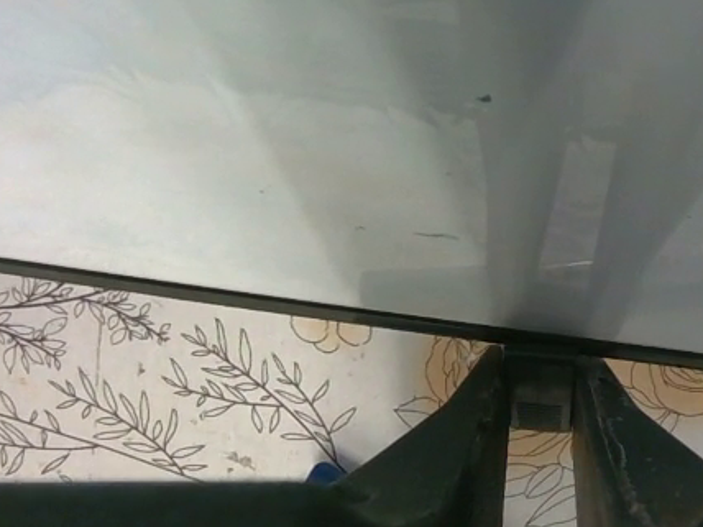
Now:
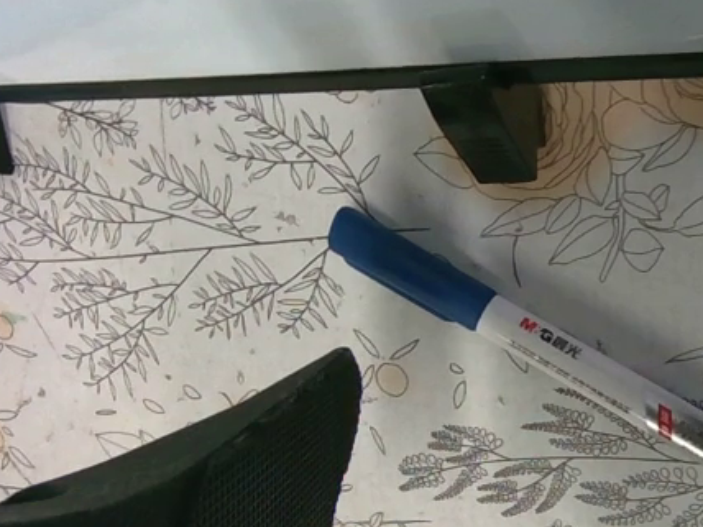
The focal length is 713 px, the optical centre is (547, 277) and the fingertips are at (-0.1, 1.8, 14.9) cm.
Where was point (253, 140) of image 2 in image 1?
[211, 377]
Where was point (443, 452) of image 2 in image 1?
out of view
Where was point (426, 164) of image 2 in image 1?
[405, 422]
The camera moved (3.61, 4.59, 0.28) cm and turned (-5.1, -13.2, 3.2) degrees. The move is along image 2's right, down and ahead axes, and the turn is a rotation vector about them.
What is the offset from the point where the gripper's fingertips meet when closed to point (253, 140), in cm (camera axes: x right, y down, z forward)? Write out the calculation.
Same point in image 1: (211, 377)
Lens distortion: small
With the camera's turn undone = (211, 377) rotated by (5.1, 13.2, -3.2) degrees = (401, 320)
Disparity in y = 320 - 140 = 180 px
Pixels from centre = 320 - 277 = 43 px
Depth = (focal length · move down - pixels from centre · move ahead) / disparity = (713 · 4.59 - 43 · 0.28) / 180 = (3272.67 - 12.04) / 180 = 3260.63 / 180 = 18.1 cm
Right of the camera = (x - centre x) · depth / focal length = (253 - 547) · 18.1 / 713 = -7.5 cm
Down from the camera = (y - centre y) · depth / focal length = (140 - 277) · 18.1 / 713 = -3.5 cm
From the fingertips = (right, down, depth) - fingertips = (-7.5, -3.5, 18.1) - (-0.1, 1.8, 14.9) = (-7.4, -5.3, 3.2) cm
Would the fingertips close on that exact spot? no
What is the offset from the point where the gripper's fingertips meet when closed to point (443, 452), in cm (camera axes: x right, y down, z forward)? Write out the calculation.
Same point in image 1: out of view, so can't triangulate
Depth by eye ≈ 18.4 cm
Right of the camera = (x - centre x) · depth / focal length = (443 - 547) · 18.4 / 713 = -2.7 cm
Down from the camera = (y - centre y) · depth / focal length = (452 - 277) · 18.4 / 713 = 4.5 cm
From the fingertips = (right, down, depth) - fingertips = (-2.7, 4.5, 18.4) - (-0.1, 1.8, 14.9) = (-2.6, 2.7, 3.5) cm
Would the fingertips close on that exact spot? no
